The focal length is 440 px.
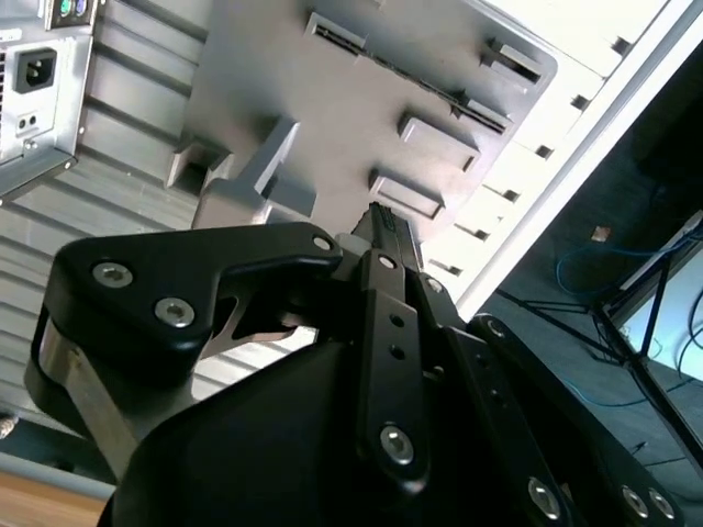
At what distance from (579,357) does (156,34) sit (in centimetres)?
162.6

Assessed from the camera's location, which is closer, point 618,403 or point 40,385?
point 40,385

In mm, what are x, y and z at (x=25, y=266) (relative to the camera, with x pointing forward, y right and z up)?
(394, -297, -6)

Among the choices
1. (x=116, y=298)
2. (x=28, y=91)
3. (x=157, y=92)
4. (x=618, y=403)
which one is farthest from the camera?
(x=618, y=403)

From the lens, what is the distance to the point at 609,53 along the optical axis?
0.28 meters

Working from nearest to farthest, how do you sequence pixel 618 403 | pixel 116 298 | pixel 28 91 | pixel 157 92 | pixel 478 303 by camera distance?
pixel 116 298, pixel 28 91, pixel 157 92, pixel 478 303, pixel 618 403

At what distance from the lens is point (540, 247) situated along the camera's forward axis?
128.8cm

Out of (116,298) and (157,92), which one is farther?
(157,92)

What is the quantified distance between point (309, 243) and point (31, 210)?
0.36m

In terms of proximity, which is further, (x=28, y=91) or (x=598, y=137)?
(x=598, y=137)

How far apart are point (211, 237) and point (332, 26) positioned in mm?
206

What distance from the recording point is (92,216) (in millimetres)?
365

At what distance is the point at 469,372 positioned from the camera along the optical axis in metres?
0.09

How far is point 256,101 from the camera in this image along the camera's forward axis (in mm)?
303

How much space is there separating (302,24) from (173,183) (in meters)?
0.14

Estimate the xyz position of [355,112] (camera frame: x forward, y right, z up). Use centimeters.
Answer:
(30.4, 0.4, 10.3)

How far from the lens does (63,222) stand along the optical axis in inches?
14.53

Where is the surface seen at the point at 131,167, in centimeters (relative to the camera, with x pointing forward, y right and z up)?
(34.0, -17.2, 7.3)

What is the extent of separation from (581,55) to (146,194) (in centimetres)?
33.6

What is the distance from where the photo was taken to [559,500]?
0.07 m

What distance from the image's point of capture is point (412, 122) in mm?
294

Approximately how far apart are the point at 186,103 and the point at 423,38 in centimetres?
17.2

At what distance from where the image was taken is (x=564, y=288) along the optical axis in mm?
1368
